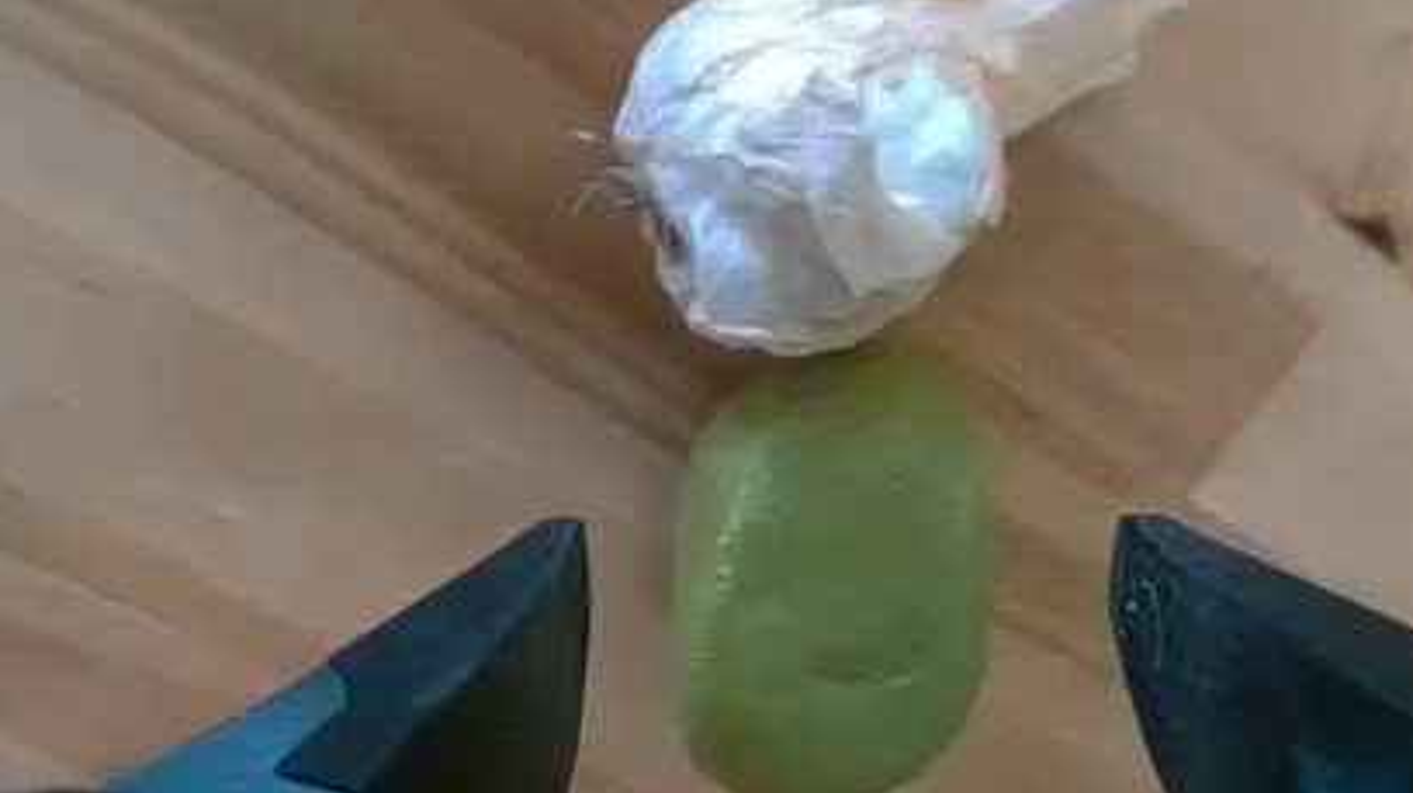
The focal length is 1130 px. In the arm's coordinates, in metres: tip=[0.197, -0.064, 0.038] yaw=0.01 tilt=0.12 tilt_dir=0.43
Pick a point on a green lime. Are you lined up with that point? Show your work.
Green lime: at (832, 580)
Going straight down, the gripper lands at: (837, 478)
Offset right in the picture: about -0.001 m
Offset up in the picture: about -0.011 m
Picture right, in the arm's axes = (cos(yaw), sin(yaw)) = (cos(0.01), sin(0.01)) = (1.000, 0.010)
Picture up, in the arm's axes = (-sin(yaw), cos(yaw)) = (-0.010, 1.000)
Move = offset right * picture right + offset up * picture up = -0.001 * (1.000, 0.010) + (-0.011) * (-0.010, 1.000) = (-0.001, -0.011) m
Goal = tip + move = (0.197, -0.064) + (-0.001, -0.011) = (0.196, -0.075) m
Length of the move = sqrt((-0.001)^2 + (-0.011)^2) = 0.011 m
Lined up (within 0.02 m)? 0.011 < 0.02, so yes
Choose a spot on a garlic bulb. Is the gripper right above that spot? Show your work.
Garlic bulb: at (832, 147)
Going straight down, the gripper lands at: (837, 478)
Offset right in the picture: about -0.003 m
Offset up in the picture: about 0.039 m
Picture right, in the arm's axes = (cos(yaw), sin(yaw)) = (cos(0.01), sin(0.01)) = (1.000, 0.010)
Picture up, in the arm's axes = (-sin(yaw), cos(yaw)) = (-0.010, 1.000)
Move = offset right * picture right + offset up * picture up = -0.003 * (1.000, 0.010) + 0.039 * (-0.010, 1.000) = (-0.003, 0.039) m
Goal = tip + move = (0.197, -0.064) + (-0.003, 0.039) = (0.194, -0.025) m
Length of the move = sqrt((-0.003)^2 + 0.039^2) = 0.039 m
Lined up (within 0.02 m)? 0.039 >= 0.02, so no
